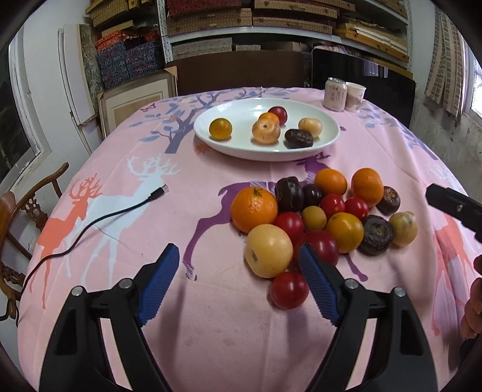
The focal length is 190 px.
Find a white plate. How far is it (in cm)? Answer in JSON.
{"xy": [243, 113], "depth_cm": 37.4}
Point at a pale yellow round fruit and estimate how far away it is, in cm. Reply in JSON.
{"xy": [268, 251], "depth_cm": 13.1}
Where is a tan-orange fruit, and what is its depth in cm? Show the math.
Location: (253, 207)
Opposite edges: (231, 216), (275, 199)
Apparent size = √((275 − 231)² + (216 − 199)²) = 47 px
Physical size ≈ 4.4 cm
Depth = focal length × physical size ÷ apparent size = 190 × 4.4 ÷ 47 = 17.8 cm
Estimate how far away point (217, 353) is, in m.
0.103
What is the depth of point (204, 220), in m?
0.195
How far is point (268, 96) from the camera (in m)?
0.484
